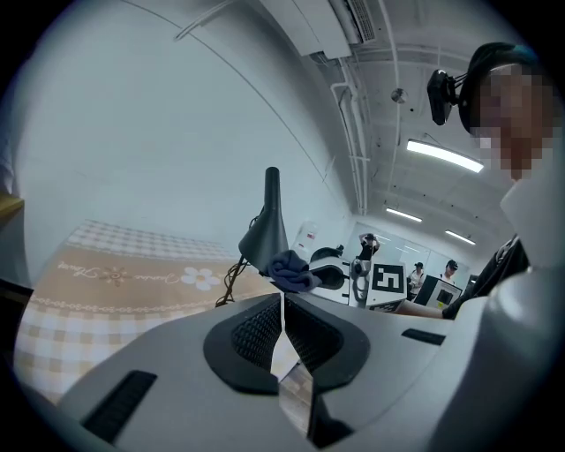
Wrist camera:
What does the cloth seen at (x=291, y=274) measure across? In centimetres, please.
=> Roughly 5.8 cm.
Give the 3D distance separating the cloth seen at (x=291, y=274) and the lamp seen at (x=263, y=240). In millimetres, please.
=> ~106 mm
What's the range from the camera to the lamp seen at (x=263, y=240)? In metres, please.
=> Maybe 0.283 m.
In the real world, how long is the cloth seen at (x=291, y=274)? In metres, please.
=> Looks like 0.086 m.
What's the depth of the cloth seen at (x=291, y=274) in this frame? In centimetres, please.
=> Looks like 20.7 cm.
